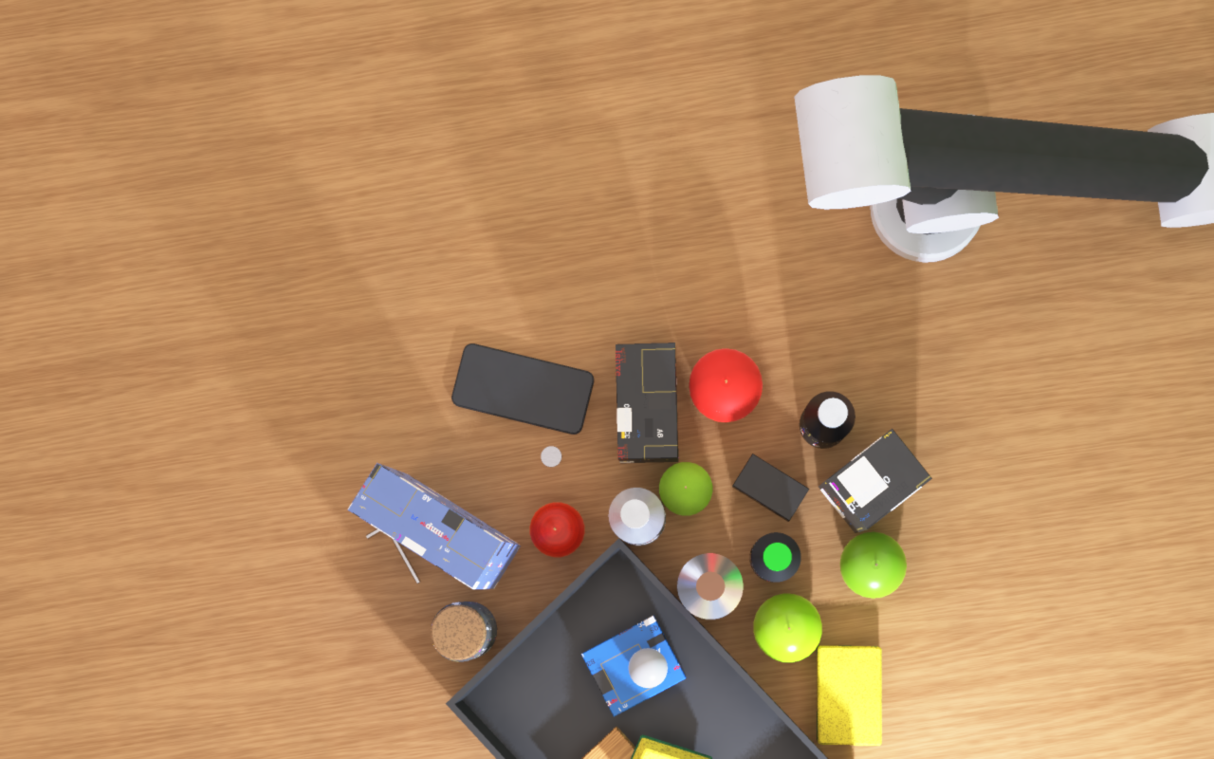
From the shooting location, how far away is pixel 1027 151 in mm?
1906

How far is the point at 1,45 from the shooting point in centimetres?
228.2

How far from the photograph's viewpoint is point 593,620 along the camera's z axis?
2.177m

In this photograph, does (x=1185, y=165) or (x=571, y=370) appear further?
(x=571, y=370)

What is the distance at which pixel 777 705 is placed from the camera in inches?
82.49

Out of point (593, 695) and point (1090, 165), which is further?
point (593, 695)

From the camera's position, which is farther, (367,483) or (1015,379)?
(1015,379)

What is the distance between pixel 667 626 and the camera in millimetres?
2172

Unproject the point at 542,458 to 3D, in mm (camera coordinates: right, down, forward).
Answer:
(-73, 90, 2199)

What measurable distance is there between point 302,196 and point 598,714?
68.5 cm

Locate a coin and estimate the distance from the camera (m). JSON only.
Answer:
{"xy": [551, 456], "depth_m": 2.199}

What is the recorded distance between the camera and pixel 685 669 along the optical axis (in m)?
2.166

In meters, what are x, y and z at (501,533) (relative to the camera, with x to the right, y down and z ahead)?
(-0.119, 0.173, 2.175)

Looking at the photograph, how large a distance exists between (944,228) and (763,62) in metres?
0.331

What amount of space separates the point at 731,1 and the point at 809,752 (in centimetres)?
86.2

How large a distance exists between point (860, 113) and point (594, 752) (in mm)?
784

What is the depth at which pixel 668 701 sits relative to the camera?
7.098 ft

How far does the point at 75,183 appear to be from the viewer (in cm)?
226.0
